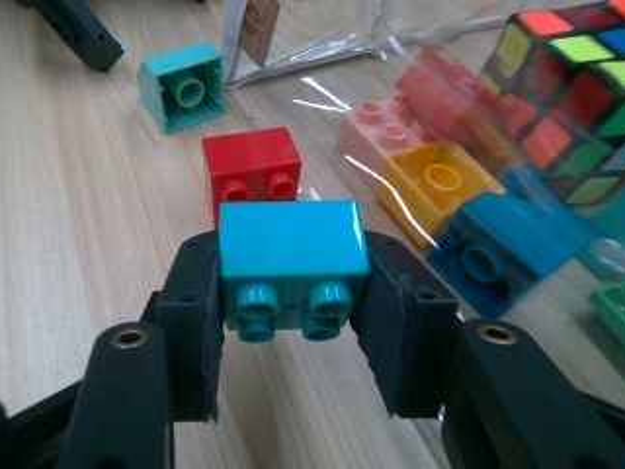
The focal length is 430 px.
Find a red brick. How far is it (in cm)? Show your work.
Location: (250, 163)
Opposite edges: (209, 181), (300, 167)
Span in pixels = sqrt((300 - 209)^2 + (181 - 167)^2) = 92 px
Actual span: about 3.1 cm
Depth = focal length * actual span / span in pixels = 430 * 3.1 / 92 = 14.5 cm
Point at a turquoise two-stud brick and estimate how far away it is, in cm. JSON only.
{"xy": [290, 251], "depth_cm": 8.1}
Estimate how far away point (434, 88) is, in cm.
15.5
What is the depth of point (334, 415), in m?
0.126
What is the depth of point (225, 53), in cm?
20.2
